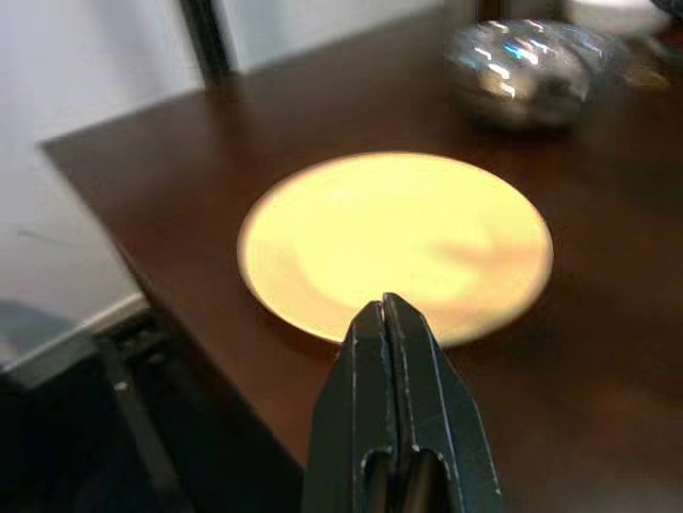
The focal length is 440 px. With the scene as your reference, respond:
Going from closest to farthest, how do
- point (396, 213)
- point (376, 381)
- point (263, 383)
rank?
point (376, 381), point (263, 383), point (396, 213)

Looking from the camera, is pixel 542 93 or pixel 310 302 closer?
pixel 310 302

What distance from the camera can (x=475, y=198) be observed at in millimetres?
327

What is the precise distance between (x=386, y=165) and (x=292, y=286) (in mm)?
147

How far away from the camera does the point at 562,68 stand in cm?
38.1

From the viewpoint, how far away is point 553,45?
1.304 feet

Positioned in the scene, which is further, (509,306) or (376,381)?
(509,306)

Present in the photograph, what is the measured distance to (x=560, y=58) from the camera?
38.6 centimetres

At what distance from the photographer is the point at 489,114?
398mm

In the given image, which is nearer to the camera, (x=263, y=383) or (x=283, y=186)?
(x=263, y=383)

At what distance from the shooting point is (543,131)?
1.326ft

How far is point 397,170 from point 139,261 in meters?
0.216

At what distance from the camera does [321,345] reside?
25.4 cm

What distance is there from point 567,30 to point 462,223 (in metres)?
0.252

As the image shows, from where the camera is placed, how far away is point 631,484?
0.184 meters

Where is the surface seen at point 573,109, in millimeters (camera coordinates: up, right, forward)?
(132, 209, 394)

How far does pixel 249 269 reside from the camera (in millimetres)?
285

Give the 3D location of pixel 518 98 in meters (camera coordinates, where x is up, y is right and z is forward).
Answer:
(0.136, 0.152, 0.381)

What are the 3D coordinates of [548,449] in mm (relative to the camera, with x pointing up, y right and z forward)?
(-88, 92, 196)

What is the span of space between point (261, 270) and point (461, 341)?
132 millimetres

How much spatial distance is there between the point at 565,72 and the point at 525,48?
43mm

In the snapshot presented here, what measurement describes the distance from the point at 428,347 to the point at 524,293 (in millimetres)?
184

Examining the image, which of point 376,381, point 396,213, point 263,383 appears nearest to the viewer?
point 376,381
